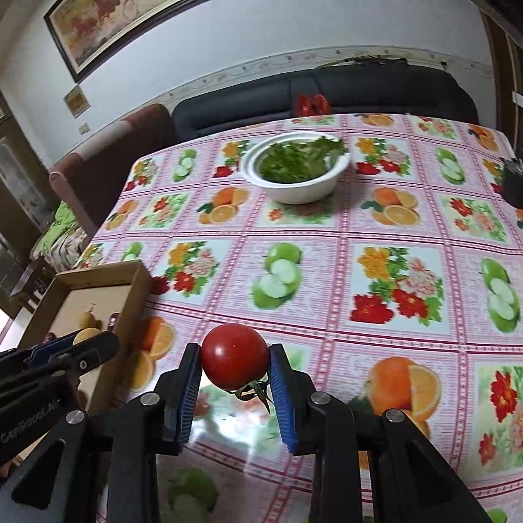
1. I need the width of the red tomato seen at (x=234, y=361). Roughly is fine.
roughly 3 centimetres
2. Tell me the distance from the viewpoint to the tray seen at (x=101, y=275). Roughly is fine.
roughly 33 centimetres
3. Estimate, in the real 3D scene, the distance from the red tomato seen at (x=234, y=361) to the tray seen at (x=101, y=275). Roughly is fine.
roughly 30 centimetres
